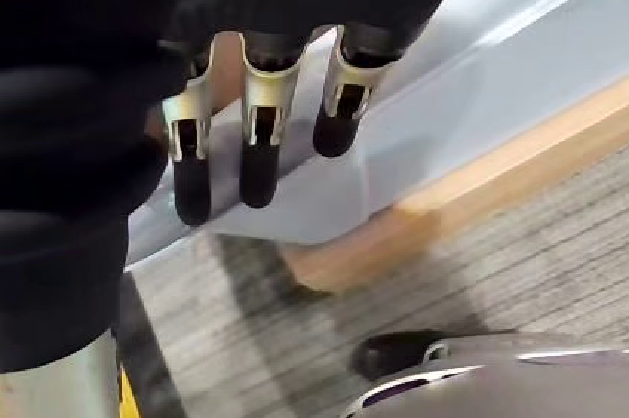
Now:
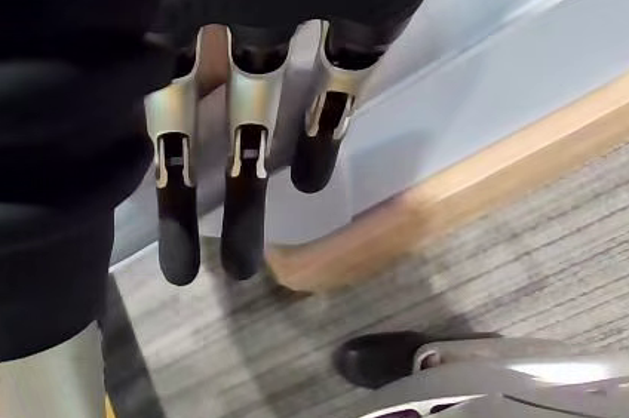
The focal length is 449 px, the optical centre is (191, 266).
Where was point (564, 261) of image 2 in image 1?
[582, 257]
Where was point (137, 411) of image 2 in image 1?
[160, 412]
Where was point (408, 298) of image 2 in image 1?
[426, 297]
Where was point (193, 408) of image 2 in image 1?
[214, 408]
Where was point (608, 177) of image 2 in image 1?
[624, 172]
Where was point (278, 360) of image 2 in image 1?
[297, 361]
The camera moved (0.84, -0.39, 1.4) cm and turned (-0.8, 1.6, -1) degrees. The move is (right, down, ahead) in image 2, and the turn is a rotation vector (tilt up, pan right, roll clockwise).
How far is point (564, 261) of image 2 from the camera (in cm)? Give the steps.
Same point in image 1: (582, 257)
Lens distortion: small
Corrected for the turn = (582, 257) rotated by (0.8, -1.6, 1) degrees = (561, 258)
Shift in x = 561 − 564 = -3 px, too small to triangulate
Estimated depth ≈ 48.2 cm
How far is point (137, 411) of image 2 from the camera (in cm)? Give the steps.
Same point in image 1: (160, 412)
Lens distortion: small
Corrected for the turn = (160, 412) rotated by (0.8, -1.6, 1) degrees = (145, 405)
Shift in x = 145 − 137 = 8 px, too small to triangulate
Estimated depth ≈ 66.5 cm
